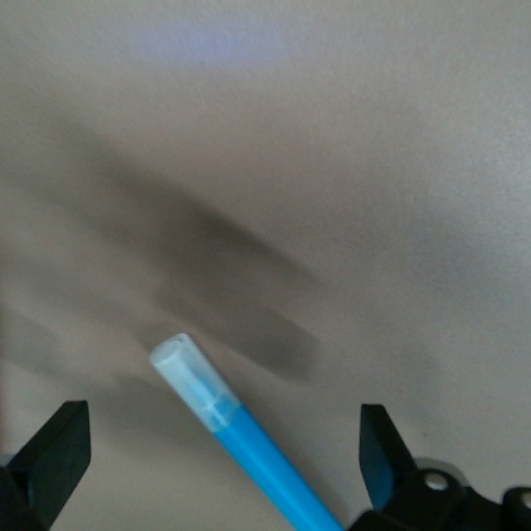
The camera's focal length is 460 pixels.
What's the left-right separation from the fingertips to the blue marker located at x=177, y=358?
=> 1.9 cm left.
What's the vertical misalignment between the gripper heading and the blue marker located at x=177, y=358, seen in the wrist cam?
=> 2.1 cm up.
